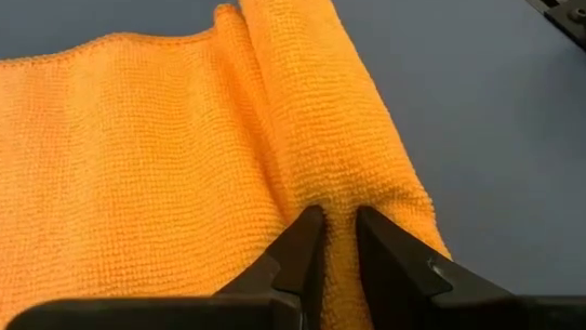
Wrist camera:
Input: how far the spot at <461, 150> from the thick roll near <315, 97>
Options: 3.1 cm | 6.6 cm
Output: 6.6 cm
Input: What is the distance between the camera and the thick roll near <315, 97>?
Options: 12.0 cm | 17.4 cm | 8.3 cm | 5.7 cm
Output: 12.0 cm
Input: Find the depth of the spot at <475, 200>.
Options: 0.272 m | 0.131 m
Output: 0.131 m
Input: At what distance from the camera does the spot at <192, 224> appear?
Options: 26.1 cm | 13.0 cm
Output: 13.0 cm
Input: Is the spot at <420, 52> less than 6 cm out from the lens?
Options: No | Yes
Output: No
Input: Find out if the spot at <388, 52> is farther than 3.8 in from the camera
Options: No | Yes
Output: Yes
